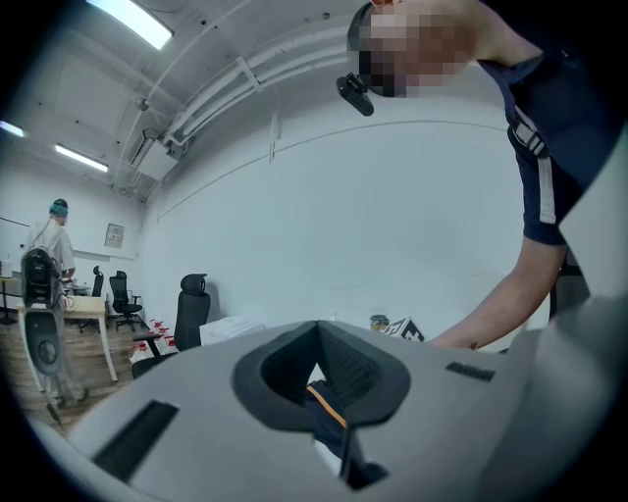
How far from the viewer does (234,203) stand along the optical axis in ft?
3.797

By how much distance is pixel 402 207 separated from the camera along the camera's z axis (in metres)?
0.717

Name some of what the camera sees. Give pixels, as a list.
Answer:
- backpack (329, 413)

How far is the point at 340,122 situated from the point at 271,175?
2.281 feet

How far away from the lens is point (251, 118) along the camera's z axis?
1.403 meters

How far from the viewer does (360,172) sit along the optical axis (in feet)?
2.700

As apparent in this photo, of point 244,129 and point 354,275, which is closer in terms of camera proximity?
point 354,275

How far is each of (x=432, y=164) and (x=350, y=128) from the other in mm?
615

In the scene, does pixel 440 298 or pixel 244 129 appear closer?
pixel 440 298

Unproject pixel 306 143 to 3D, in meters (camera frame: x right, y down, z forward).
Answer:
(-0.057, -0.811, 0.996)

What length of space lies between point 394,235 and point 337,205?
0.364m

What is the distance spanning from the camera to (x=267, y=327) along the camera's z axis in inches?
34.28

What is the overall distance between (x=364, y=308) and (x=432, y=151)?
1048 mm

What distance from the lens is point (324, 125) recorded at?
0.973 metres

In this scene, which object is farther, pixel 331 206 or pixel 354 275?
pixel 331 206

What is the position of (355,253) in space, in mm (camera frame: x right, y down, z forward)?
(219, 23, 766)

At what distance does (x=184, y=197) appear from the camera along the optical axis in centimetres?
159.6

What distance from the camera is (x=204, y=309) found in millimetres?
856
